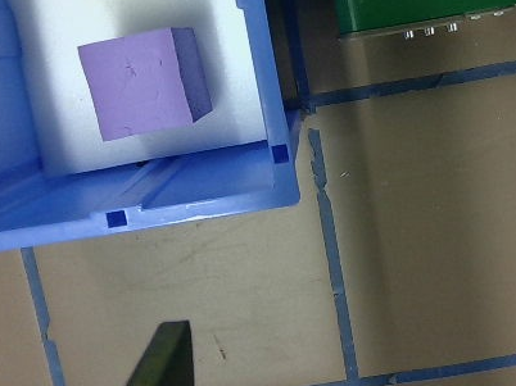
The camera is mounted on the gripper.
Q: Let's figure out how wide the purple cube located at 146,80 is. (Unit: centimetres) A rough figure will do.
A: It's about 7 centimetres across.
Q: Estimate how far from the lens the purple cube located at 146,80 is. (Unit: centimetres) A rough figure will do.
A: The depth is 36 centimetres.
